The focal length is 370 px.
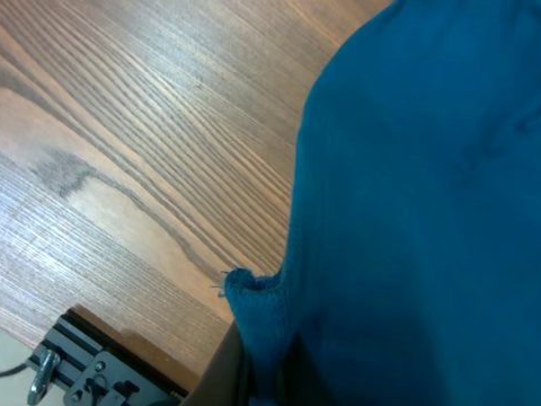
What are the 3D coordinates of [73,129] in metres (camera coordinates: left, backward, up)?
(0.186, -0.342, 0.070)

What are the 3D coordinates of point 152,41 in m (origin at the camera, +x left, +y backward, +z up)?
(0.110, -0.338, 0.150)

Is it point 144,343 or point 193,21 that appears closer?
point 193,21

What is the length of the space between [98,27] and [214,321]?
0.989 ft

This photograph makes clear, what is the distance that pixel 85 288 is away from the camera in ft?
1.170

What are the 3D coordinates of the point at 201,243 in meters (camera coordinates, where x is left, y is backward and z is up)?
(0.068, -0.358, -0.039)

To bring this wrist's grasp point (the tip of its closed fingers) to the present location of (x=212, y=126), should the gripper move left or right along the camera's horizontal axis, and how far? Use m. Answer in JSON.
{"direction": "left", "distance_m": 0.053}

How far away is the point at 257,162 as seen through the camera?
35.3 centimetres

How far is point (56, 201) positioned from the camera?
1.140ft

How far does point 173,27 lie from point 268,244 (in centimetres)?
22.3

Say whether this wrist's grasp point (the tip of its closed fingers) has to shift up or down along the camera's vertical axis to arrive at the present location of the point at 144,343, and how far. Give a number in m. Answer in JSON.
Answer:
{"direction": "down", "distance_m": 0.107}

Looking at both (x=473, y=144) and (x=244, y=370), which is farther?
(x=473, y=144)

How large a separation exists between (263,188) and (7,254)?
0.257 metres

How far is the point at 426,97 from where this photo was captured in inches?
13.65

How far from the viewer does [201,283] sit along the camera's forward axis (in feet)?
1.187

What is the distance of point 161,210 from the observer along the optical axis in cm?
35.3

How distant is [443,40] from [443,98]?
54 mm

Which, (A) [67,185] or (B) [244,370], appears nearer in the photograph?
(B) [244,370]

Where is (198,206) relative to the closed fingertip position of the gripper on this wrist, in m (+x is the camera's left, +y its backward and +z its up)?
(0.067, -0.259, 0.030)

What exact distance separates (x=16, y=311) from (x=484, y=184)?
1.547ft

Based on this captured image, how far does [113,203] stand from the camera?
35.0 centimetres

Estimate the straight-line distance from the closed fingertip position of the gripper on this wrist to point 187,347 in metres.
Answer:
0.306

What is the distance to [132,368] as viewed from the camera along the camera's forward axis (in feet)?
1.117

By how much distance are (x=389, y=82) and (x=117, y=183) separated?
0.904ft

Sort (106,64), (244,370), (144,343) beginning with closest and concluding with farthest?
(244,370) → (106,64) → (144,343)

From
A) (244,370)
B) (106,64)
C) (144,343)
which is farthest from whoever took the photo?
(144,343)

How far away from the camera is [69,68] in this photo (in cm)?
33.6
